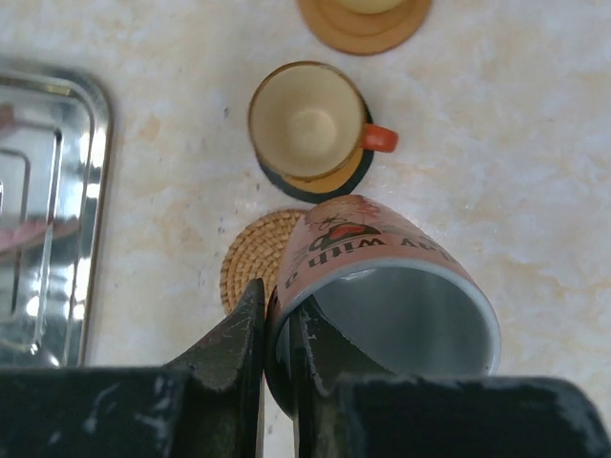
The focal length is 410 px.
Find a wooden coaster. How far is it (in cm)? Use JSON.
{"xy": [397, 32], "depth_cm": 26.8}
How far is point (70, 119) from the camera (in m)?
0.299
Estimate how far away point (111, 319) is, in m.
0.314
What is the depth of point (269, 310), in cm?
12.0
